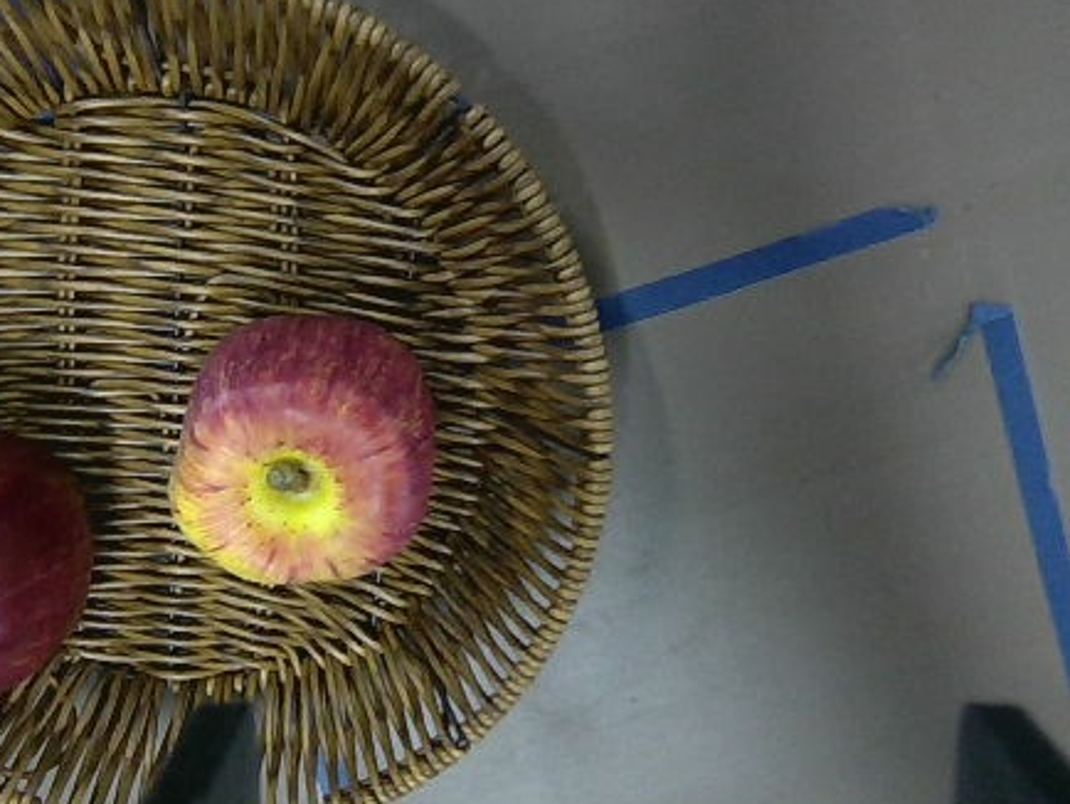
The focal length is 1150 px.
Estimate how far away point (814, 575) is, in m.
0.36
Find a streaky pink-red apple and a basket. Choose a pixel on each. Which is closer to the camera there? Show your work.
Streaky pink-red apple: pixel (309, 440), depth ≈ 27.3 cm
Basket: pixel (67, 161), depth ≈ 32.9 cm
Depths: 27.3 < 32.9
Closer to the camera: streaky pink-red apple
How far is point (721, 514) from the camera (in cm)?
35.1
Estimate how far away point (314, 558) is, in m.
0.28
